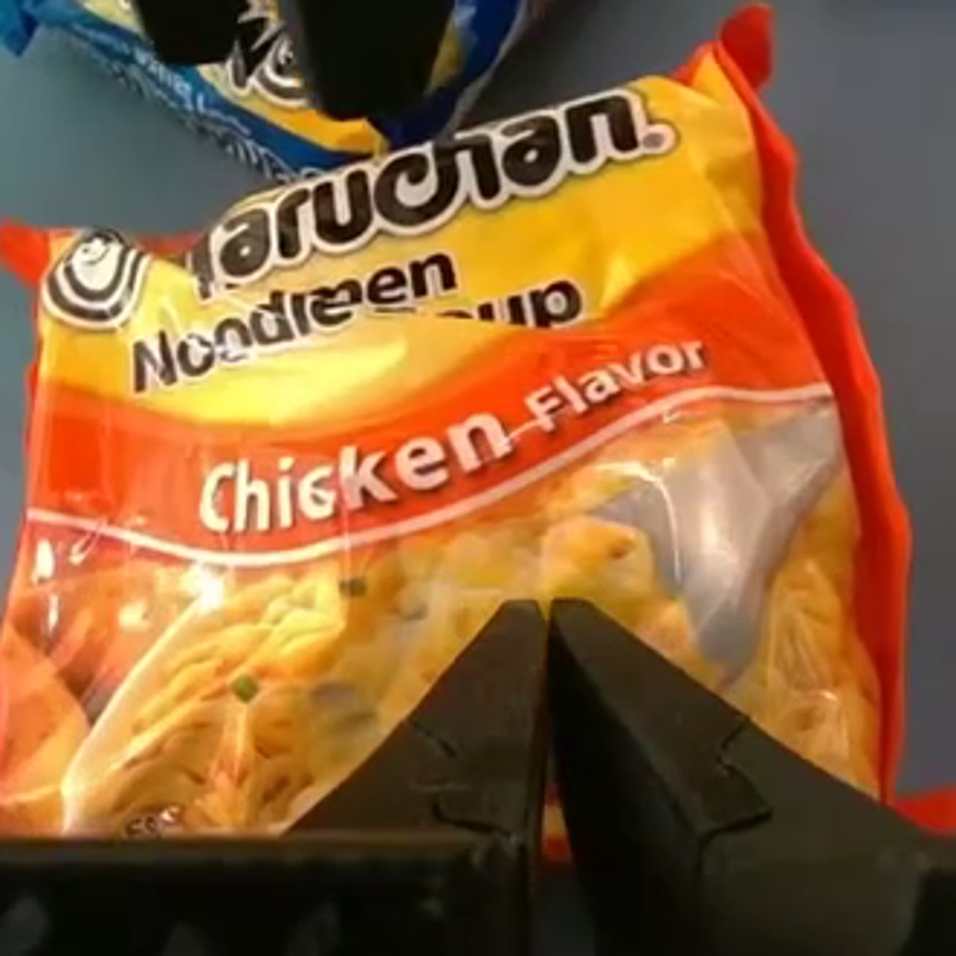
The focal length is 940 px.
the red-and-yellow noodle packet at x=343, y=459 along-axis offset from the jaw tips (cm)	1
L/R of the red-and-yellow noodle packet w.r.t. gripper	left
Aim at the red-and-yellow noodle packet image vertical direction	up
